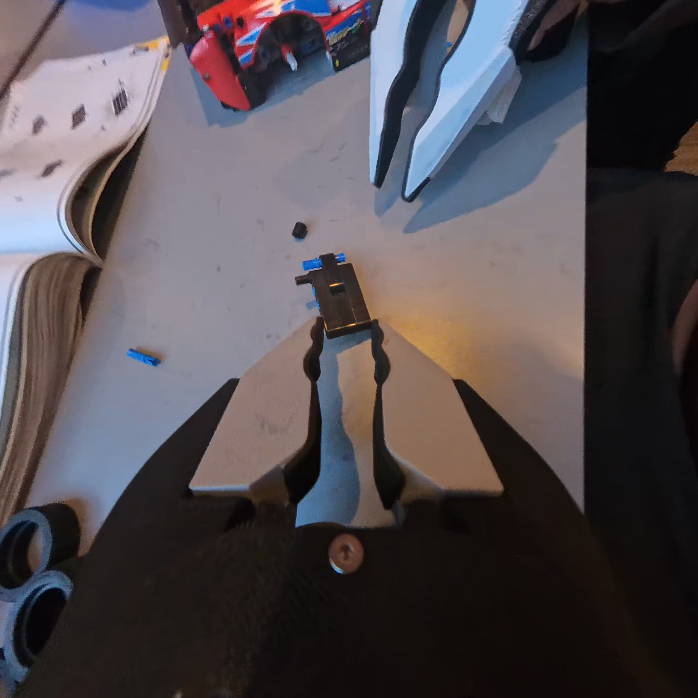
Say how far the spot at (142, 503) is from the spot at (604, 490).
1. 48.5 centimeters
2. 25.1 centimeters
3. 12.9 centimeters
2
Give an estimate of the distance between the spot at (56, 114) and the spot at (576, 287).
1. 70.9 centimeters
2. 33.7 centimeters
3. 102.7 centimeters
4. 48.9 centimeters
4
Determine whether the spot at (173, 637) or the spot at (604, 490) is closer to the camera.
1. the spot at (604, 490)
2. the spot at (173, 637)
2
Is the camera more than 9 centimeters away from the spot at (236, 77)?
1. No
2. Yes
2
What is the distance between the camera and the spot at (56, 114)?
1. 30.1 centimeters
2. 53.7 centimeters
3. 171.1 centimeters
4. 95.8 centimeters
1
